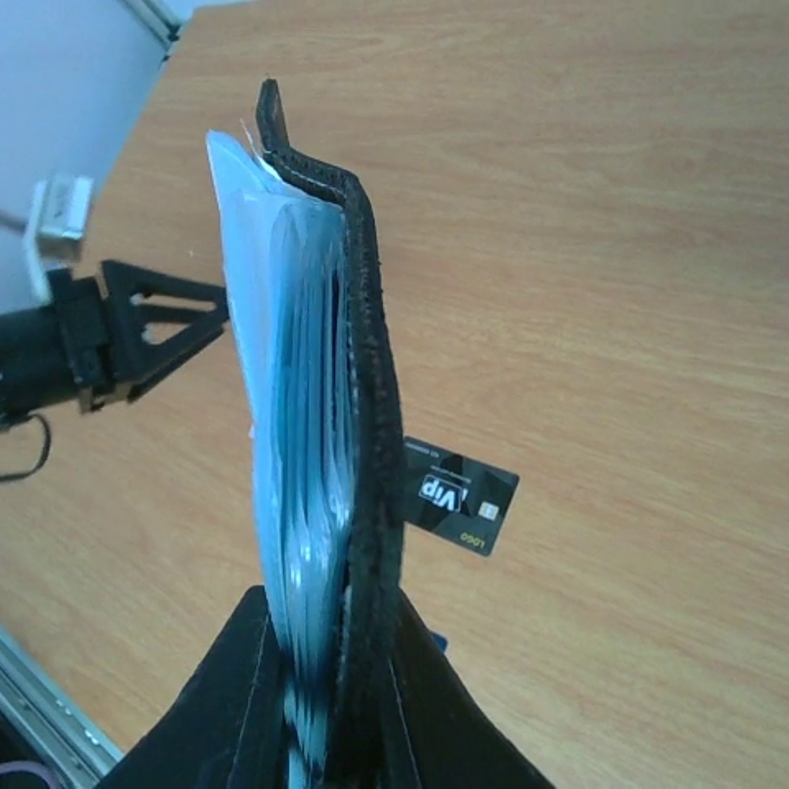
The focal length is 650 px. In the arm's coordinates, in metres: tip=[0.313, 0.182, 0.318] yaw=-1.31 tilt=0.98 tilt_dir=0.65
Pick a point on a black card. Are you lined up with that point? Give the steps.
Black card: pixel (457, 497)
Where the gripper would land if it went straight down: (611, 666)
Error right in the image ≈ -0.074 m
Error up in the image ≈ 0.102 m
Image right, in the arm's axes = (cos(yaw), sin(yaw)) = (cos(-1.31), sin(-1.31)) = (0.258, -0.966)
Image up, in the arm's axes = (-sin(yaw), cos(yaw)) = (0.966, 0.258)
Move = error right * image right + error up * image up = -0.074 * (0.258, -0.966) + 0.102 * (0.966, 0.258) = (0.079, 0.098) m
Target = tip + move = (0.313, 0.182) + (0.079, 0.098) = (0.392, 0.280) m
Length of the move = sqrt(0.079^2 + 0.098^2) = 0.126 m
Lined up (within 0.02 m)? 0.126 >= 0.02, so no
